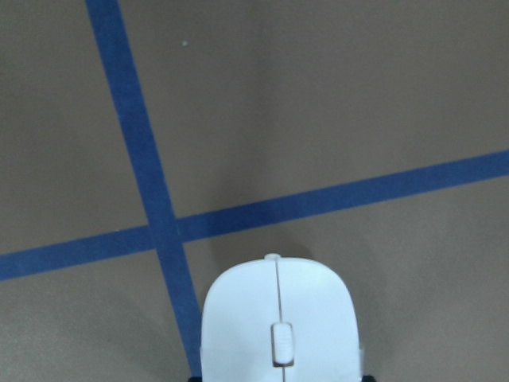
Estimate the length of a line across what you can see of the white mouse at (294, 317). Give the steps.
Actual span ≈ 5.0 cm
Edge pixels: (203, 317), (355, 317)
Apparent span = 355 − 203 = 152 px
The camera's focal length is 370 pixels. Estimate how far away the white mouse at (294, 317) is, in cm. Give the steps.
Distance from the camera = focal length × actual span ÷ apparent span = 370 × 5.0 ÷ 152 = 12.2 cm
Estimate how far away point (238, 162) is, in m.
0.14
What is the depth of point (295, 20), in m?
0.12
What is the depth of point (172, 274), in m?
0.14
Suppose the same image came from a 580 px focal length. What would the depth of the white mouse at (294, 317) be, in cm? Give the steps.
Distance from the camera = focal length × actual span ÷ apparent span = 580 × 5.0 ÷ 152 = 19.1 cm
